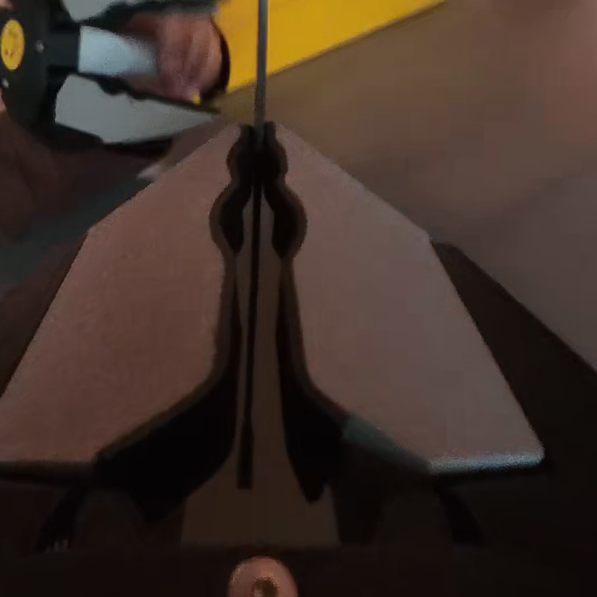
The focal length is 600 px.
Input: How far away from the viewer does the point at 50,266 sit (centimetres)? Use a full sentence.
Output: The point at 50,266 has a depth from the camera of 8.9 centimetres.
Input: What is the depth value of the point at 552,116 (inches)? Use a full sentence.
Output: Measured from the camera, the point at 552,116 is 11.9 inches away.
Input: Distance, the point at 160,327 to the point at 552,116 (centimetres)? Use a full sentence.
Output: Between the point at 160,327 and the point at 552,116, the distance is 28.4 centimetres.
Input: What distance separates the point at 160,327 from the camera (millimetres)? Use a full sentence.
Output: Seen from the camera, the point at 160,327 lies at a depth of 81 millimetres.
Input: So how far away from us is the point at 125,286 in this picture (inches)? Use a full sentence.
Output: The point at 125,286 has a depth from the camera of 3.4 inches.
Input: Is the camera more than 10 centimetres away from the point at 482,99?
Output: Yes.
